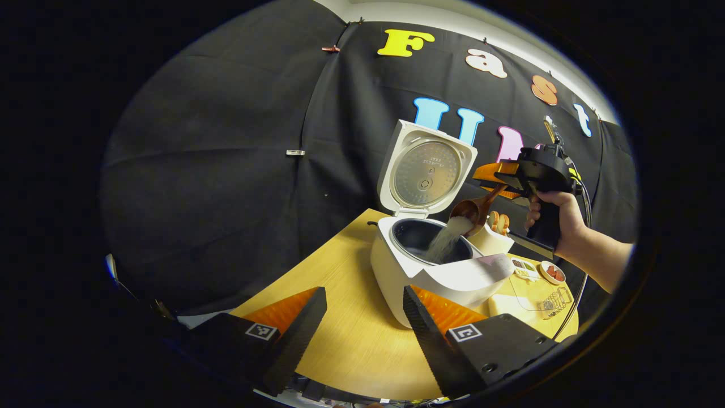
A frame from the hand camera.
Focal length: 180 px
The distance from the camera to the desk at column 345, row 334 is 25 cm.
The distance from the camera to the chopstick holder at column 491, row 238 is 45 cm.
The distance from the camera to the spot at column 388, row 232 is 38 cm.
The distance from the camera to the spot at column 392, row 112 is 71 cm.
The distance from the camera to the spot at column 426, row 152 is 37 cm.
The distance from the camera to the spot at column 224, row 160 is 49 cm.
